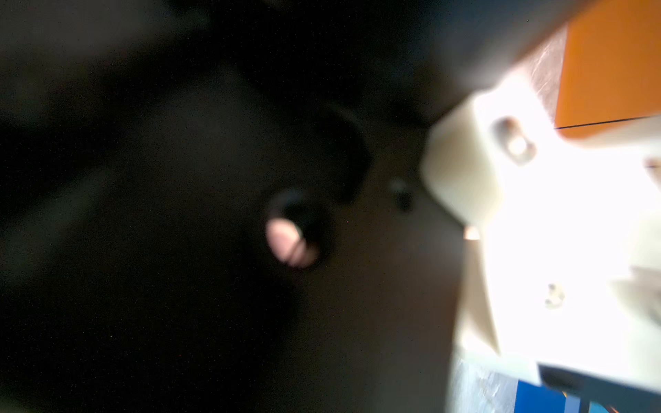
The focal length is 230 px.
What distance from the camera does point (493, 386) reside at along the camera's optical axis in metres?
0.351

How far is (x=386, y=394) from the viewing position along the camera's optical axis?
3.6 cm

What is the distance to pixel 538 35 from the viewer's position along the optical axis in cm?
3.8

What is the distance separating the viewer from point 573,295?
4.7 centimetres

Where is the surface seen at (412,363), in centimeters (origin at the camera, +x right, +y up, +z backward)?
(1.4, -2.4, -3.7)

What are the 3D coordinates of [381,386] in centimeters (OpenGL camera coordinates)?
(0.9, -2.7, -3.6)

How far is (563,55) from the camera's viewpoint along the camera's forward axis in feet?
1.361

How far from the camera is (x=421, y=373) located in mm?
37

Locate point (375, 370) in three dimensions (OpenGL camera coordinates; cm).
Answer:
(0.8, -2.5, -3.7)

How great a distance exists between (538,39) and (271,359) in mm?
65

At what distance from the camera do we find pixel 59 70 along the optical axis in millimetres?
31

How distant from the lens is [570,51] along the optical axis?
0.432 meters

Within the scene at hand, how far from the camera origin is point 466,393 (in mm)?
303
